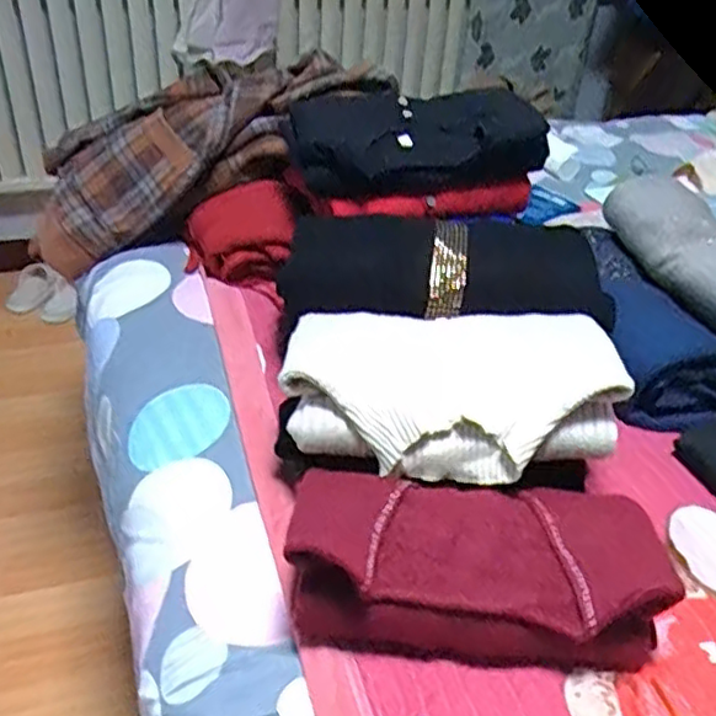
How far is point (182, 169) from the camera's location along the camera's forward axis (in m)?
0.899

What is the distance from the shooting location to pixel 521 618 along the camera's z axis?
0.506m

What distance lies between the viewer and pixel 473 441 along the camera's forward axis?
57.7cm

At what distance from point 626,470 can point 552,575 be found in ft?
0.576

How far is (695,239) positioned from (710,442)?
0.719 ft

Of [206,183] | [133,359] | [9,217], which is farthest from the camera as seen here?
[9,217]

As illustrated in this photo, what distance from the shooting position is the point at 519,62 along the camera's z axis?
2139 millimetres

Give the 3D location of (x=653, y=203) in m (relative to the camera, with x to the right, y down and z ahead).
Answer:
(0.315, -0.164, 0.812)

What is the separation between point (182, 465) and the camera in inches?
25.93

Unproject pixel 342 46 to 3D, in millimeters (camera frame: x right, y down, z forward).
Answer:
(-42, -849, 2070)

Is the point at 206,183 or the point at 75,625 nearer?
the point at 206,183

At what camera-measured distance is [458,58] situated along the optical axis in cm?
214.4

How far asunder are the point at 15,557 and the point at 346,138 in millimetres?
1076

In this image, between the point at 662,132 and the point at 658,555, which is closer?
the point at 658,555

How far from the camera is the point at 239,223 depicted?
2.938ft

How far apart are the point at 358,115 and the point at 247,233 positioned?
0.611 ft

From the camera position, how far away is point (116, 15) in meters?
1.937

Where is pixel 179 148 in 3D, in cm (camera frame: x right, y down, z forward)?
(-21.0, -24.6, 89.3)

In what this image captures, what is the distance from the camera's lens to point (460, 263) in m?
0.693

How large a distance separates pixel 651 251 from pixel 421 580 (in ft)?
1.513

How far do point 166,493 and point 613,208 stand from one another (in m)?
0.563

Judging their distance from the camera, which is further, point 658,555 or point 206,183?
point 206,183

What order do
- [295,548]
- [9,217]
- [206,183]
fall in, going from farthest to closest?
[9,217] > [206,183] > [295,548]
